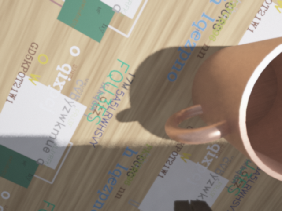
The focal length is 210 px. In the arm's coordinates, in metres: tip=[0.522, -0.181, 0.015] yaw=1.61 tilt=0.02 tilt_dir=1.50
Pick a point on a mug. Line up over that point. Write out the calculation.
Mug: at (229, 102)
Where the gripper would land: (163, 137)
Error right in the image ≈ 0.027 m
Error up in the image ≈ 0.051 m
Image right, in the arm's axes = (cos(yaw), sin(yaw)) = (cos(1.61), sin(1.61)) = (-0.039, 0.999)
Image up, in the arm's axes = (-sin(yaw), cos(yaw)) = (-0.999, -0.039)
Move = error right × image right + error up × image up = 0.027 × (-0.039, 0.999) + 0.051 × (-0.999, -0.039) = (-0.052, 0.025) m
Goal = tip + move = (0.522, -0.181) + (-0.052, 0.025) = (0.470, -0.156) m
Distance to move = √((-0.052)² + 0.025²) = 0.058 m
Already lined up (within 0.02 m)? 0.058 ≥ 0.02, so no
